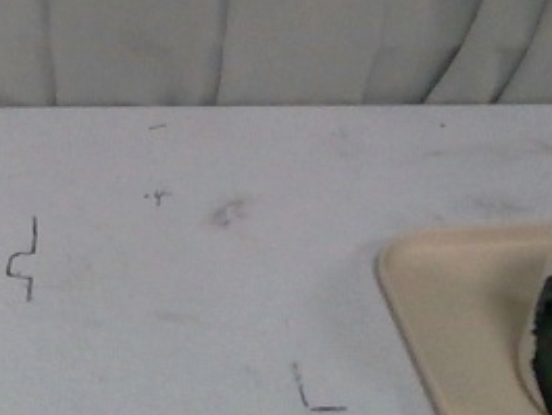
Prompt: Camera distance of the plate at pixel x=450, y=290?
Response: 487mm.

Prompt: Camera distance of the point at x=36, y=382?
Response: 405mm.

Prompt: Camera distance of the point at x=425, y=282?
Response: 490mm.

